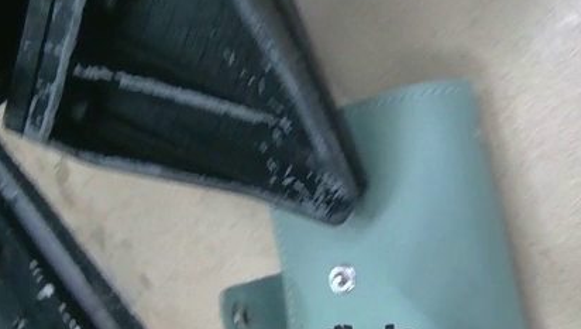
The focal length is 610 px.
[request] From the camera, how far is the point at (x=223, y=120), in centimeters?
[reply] 15.7 centimeters.
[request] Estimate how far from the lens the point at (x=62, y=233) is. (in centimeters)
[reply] 32.3 centimeters.
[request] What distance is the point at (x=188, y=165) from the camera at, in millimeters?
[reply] 161 millimeters.
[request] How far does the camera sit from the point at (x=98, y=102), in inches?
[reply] 6.0 inches.
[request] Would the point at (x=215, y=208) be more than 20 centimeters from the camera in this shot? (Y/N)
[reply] Y.
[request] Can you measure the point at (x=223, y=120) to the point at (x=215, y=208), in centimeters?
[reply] 10.3 centimeters.
